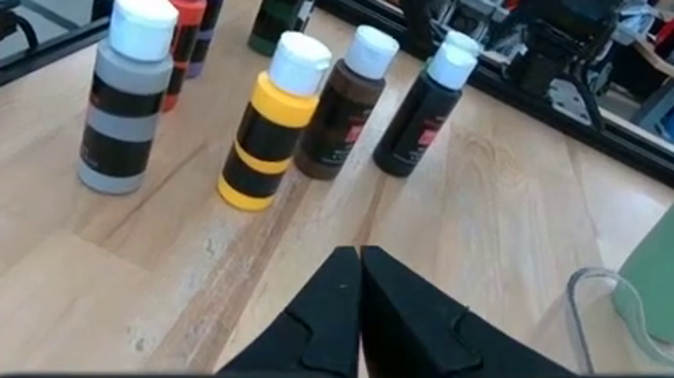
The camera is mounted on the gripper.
### What's the camera's distance to the yellow bottle seen at (282, 104)? Tell me briefly.
It's about 257 mm away.

### how big is the yellow bottle seen at (282, 104) lengthwise
Tell me briefly.
Around 101 mm, longest side.

### I'd like the real length of the black bottle seen at (433, 96), please. Tell me briefly.
About 98 mm, I think.

### The yellow bottle seen at (282, 104) less wide than 40 mm? True or false?
True

### The black bottle seen at (433, 96) — how wide is it in reality? Tell me briefly.
32 mm

